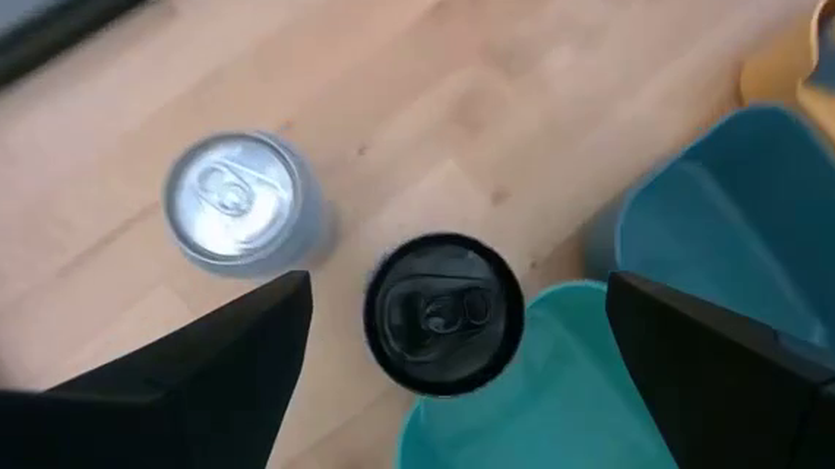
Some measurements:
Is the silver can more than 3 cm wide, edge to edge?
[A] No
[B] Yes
[B] Yes
